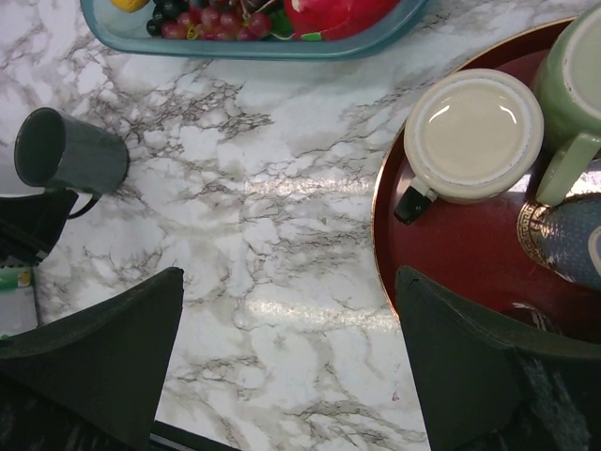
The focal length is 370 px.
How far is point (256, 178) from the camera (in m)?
0.400
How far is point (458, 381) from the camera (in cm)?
8.8
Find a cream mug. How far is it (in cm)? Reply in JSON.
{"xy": [474, 127], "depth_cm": 23.3}
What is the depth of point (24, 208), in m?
0.374
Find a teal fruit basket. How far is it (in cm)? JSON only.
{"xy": [119, 30], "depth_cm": 38.2}
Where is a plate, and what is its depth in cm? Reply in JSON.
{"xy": [466, 246], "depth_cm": 31.6}
